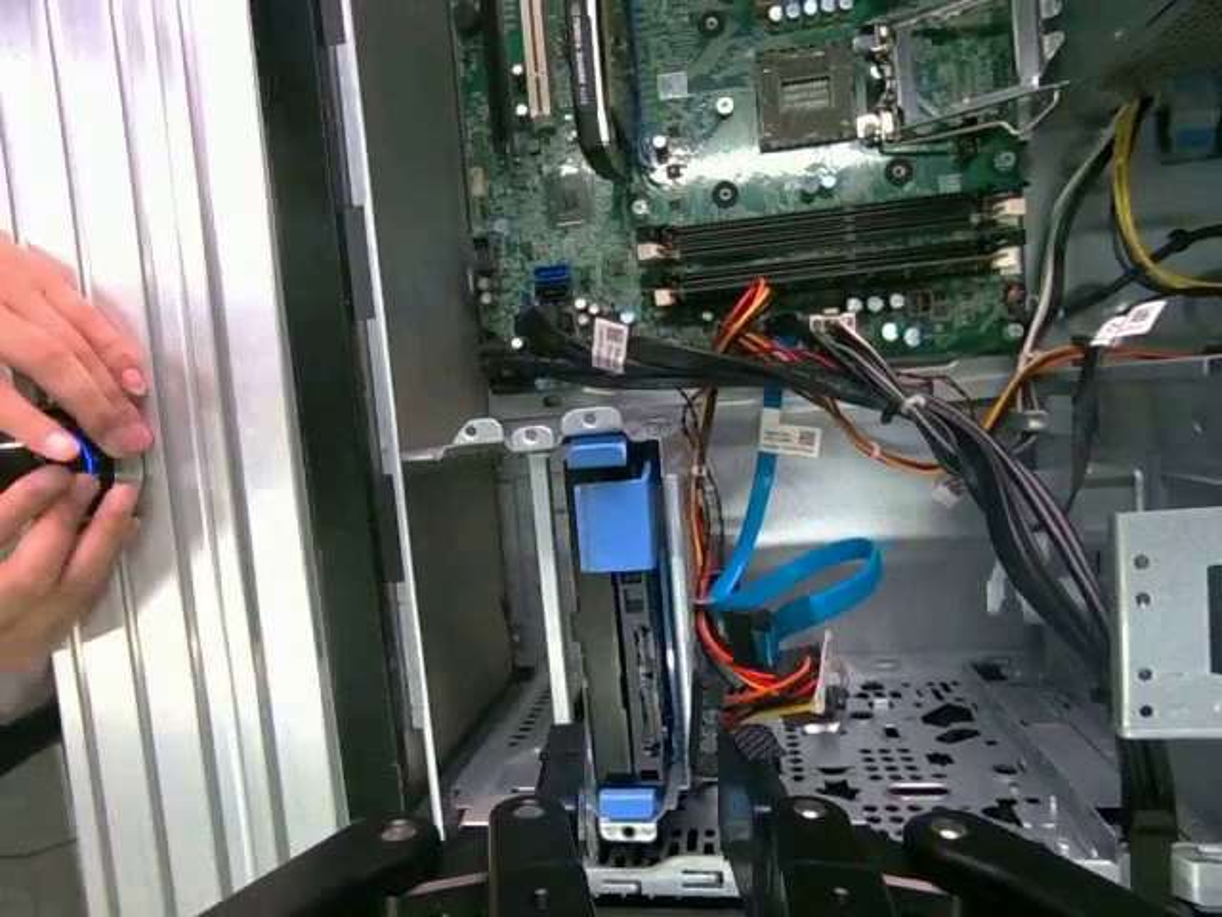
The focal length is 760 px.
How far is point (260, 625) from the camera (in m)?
0.426
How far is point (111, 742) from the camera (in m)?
0.449
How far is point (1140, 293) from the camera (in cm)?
31.9
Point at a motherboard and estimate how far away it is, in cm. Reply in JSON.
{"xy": [673, 151], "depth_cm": 34.4}
